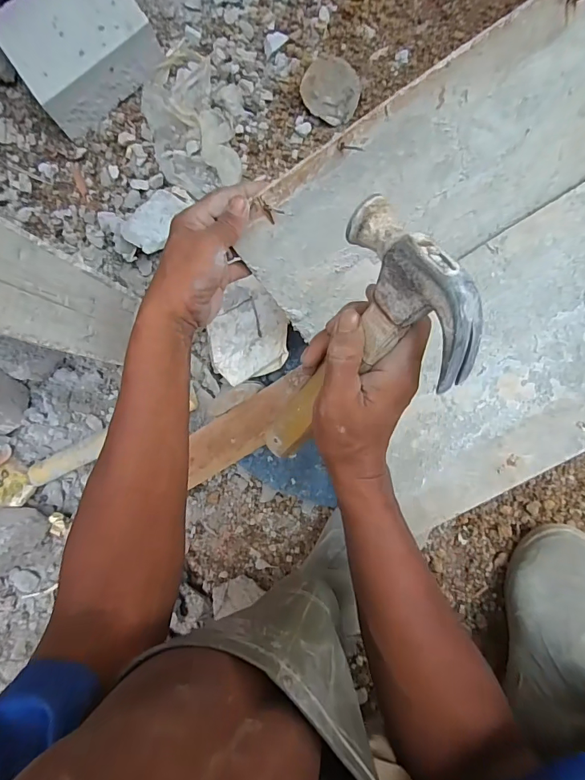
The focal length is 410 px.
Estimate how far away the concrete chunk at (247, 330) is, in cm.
58.7
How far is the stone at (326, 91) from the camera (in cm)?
62.1
